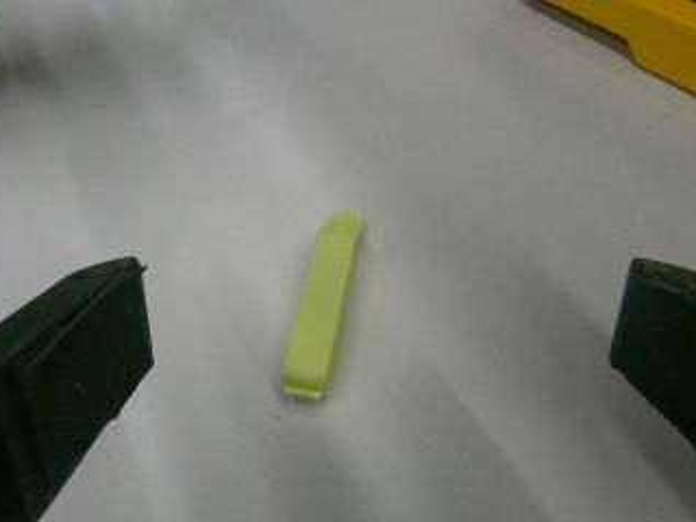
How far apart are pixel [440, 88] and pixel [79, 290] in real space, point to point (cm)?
Just about 18.1 cm.
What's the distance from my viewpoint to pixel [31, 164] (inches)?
7.8 in.
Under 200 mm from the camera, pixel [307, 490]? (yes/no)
yes
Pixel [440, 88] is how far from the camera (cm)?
It's about 21.1 cm away.
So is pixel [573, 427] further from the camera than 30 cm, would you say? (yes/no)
no
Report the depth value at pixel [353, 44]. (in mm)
That's 233 mm.
